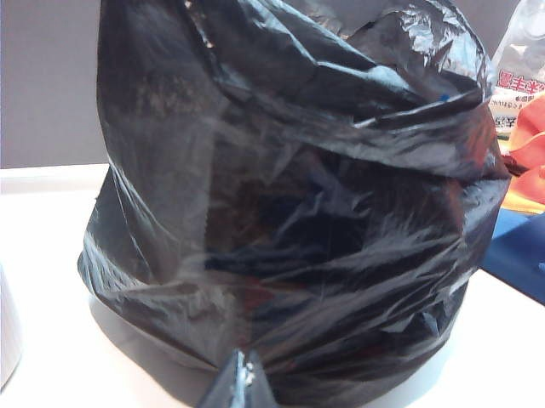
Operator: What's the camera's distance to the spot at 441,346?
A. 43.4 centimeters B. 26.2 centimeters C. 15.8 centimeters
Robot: B
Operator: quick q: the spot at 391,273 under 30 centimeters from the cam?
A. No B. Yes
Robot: B
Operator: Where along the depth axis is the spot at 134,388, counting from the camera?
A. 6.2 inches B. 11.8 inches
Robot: B
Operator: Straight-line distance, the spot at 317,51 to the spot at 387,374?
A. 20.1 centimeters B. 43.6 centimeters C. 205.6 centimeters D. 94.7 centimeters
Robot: A
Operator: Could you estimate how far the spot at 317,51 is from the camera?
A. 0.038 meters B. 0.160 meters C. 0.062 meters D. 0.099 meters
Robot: B
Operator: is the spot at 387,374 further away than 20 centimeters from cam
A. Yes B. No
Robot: A
